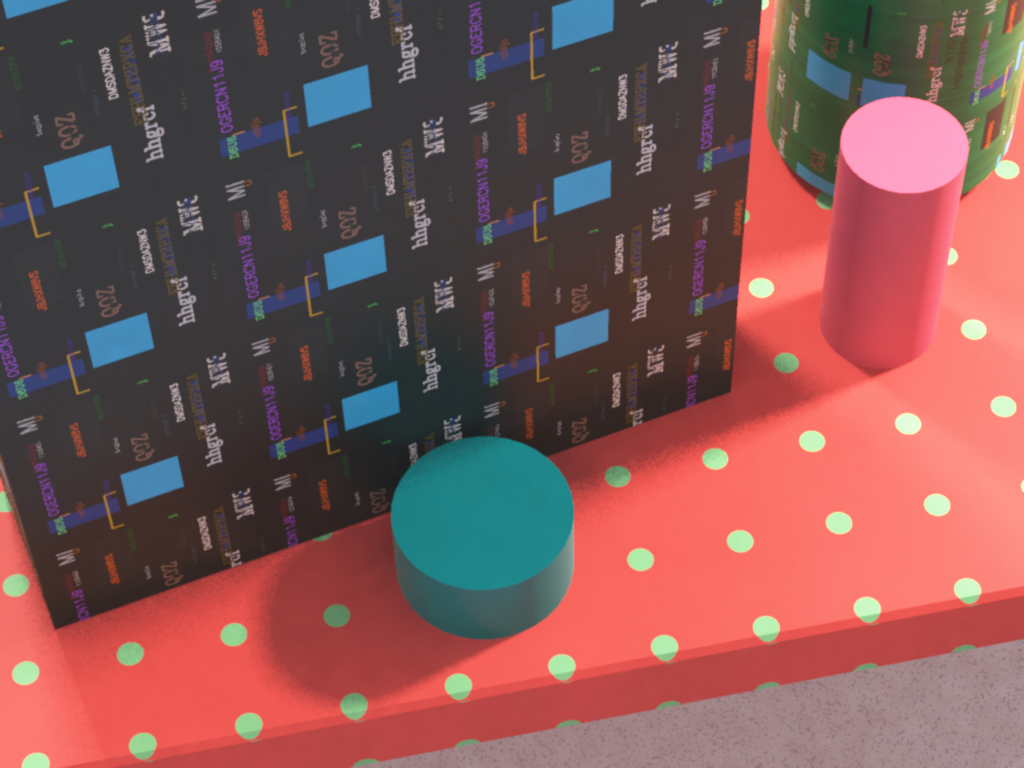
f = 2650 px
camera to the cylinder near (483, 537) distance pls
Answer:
29.4 in
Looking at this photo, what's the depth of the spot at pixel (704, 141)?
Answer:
27.8 in
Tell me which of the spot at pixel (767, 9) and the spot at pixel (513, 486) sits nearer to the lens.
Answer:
the spot at pixel (513, 486)
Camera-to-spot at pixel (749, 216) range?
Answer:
33.4 in
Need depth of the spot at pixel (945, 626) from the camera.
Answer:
30.4 in
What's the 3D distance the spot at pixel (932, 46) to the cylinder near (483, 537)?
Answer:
7.8 in
